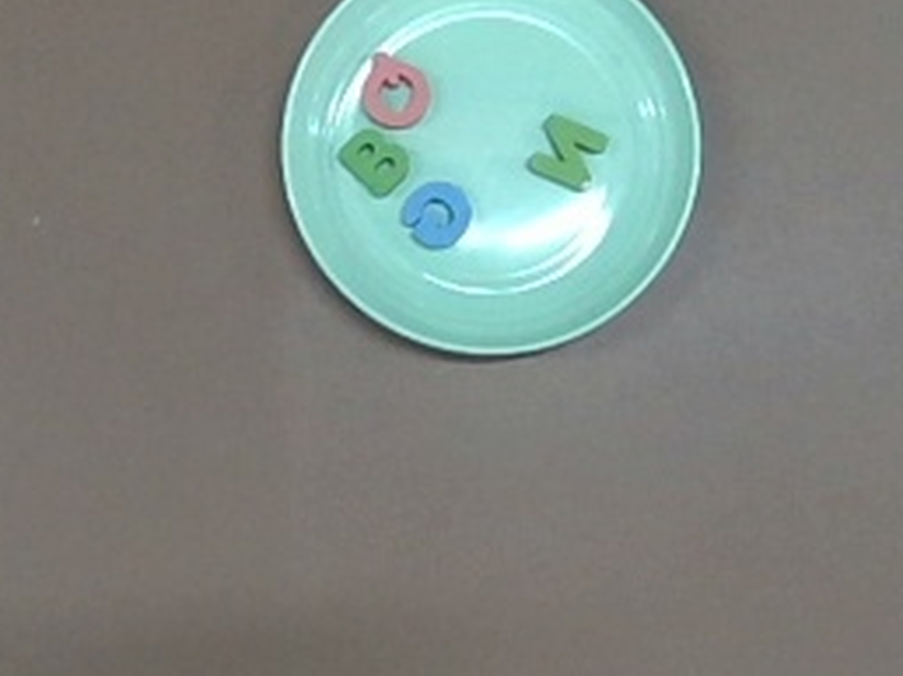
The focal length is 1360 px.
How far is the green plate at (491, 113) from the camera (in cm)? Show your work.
Physical size ~ 19.7 cm
Edge pixels: (285, 148), (698, 148)
Size in pixels = 698 - 285 = 413 px
Depth = focal length * physical size / size in pixels = 1360 * 19.7 / 413 = 64.9 cm
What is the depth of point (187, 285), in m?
0.662
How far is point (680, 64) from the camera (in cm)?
64.6
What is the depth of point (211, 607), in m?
0.654
